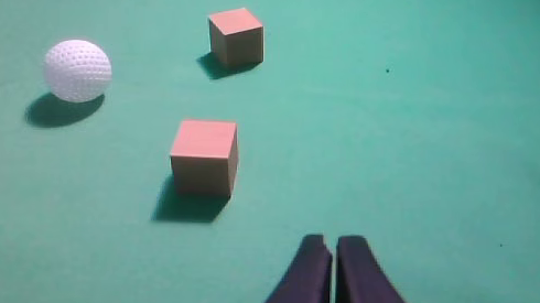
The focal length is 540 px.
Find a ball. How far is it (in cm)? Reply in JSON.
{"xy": [77, 68], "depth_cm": 32.9}
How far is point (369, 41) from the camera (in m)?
0.424
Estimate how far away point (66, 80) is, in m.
0.329
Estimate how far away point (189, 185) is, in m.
0.281
